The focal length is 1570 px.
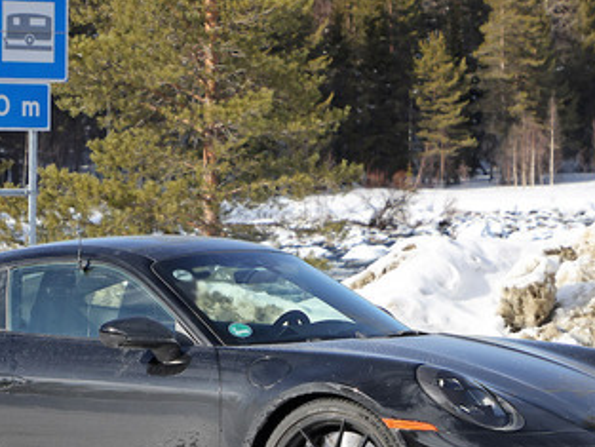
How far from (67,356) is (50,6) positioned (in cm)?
1038

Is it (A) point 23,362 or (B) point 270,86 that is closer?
(A) point 23,362

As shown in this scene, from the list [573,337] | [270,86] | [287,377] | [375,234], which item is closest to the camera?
[287,377]

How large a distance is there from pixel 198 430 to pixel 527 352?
1572 mm

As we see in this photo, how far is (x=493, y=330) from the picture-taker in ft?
49.7

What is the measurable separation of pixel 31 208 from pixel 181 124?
16.8 m

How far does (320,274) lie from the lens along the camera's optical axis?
287 inches

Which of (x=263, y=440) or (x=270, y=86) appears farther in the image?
(x=270, y=86)

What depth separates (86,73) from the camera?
106 ft

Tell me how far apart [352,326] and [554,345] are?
1.04 meters

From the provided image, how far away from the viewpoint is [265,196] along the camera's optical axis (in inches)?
1288

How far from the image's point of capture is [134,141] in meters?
31.7

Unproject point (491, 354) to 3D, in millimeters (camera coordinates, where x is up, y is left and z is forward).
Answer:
(-543, -802, 6530)

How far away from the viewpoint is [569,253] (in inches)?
675

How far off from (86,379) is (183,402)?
461mm

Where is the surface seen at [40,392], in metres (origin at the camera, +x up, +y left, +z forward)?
(-0.70, 1.06, 6.42)

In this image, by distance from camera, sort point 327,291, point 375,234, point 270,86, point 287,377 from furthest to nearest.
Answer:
point 375,234 > point 270,86 > point 327,291 > point 287,377

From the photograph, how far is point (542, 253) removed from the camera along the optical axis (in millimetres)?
17222

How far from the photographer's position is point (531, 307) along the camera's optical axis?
1538 centimetres

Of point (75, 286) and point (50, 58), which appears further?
point (50, 58)

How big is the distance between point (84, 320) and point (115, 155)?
2557 centimetres

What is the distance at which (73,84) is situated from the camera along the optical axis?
105 ft

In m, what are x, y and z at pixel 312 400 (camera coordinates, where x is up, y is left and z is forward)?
(-0.67, -0.06, 5.93)
